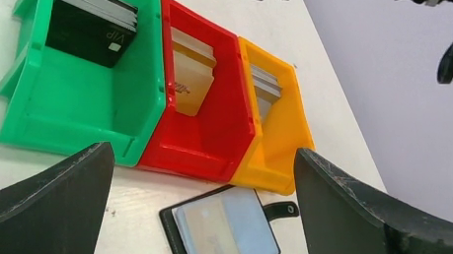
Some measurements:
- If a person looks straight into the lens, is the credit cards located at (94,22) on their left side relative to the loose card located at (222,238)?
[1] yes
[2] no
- [2]
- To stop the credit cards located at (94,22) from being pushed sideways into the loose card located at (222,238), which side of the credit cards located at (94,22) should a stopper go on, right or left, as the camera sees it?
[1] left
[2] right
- [2]
